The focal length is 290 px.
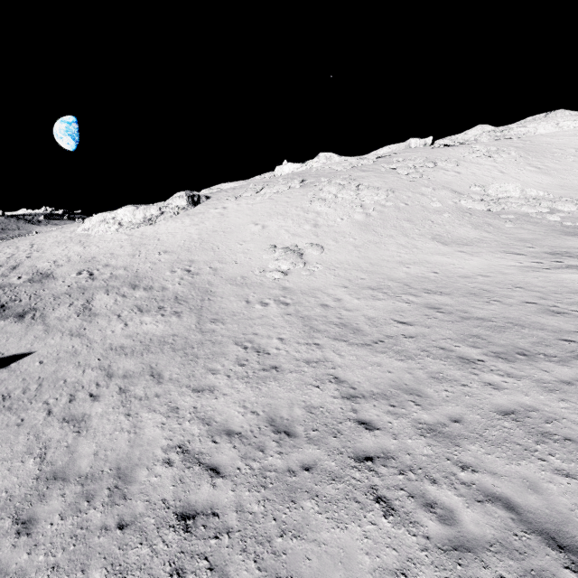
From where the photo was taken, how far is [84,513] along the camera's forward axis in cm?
651

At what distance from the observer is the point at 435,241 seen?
66.7ft

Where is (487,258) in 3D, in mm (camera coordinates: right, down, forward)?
(12015, -1834, 17516)

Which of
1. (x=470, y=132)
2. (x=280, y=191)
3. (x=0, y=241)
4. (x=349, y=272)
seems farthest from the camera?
(x=470, y=132)

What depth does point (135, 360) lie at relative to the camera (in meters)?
12.1

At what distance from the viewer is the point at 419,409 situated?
8.19 meters

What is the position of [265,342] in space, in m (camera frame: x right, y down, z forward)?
(-0.99, 2.30, 12.37)

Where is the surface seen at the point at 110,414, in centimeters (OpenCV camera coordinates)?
(-575, 406, 932)

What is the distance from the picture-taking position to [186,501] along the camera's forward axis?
6512mm

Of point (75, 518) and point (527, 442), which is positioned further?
point (527, 442)

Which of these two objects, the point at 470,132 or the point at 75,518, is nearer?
the point at 75,518

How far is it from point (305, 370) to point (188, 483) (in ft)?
16.1

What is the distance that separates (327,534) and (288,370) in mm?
5261

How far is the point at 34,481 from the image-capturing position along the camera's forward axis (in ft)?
24.2

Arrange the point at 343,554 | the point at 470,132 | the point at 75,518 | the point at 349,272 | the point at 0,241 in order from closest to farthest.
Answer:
1. the point at 343,554
2. the point at 75,518
3. the point at 349,272
4. the point at 0,241
5. the point at 470,132

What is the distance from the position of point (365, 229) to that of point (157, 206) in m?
24.0

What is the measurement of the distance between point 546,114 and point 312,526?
74865 millimetres

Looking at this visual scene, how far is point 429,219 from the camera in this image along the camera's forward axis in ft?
75.2

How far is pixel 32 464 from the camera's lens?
7816mm

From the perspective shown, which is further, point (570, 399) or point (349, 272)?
point (349, 272)

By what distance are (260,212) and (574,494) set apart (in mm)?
27564

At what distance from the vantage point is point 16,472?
7617 millimetres

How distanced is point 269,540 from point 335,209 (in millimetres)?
24618
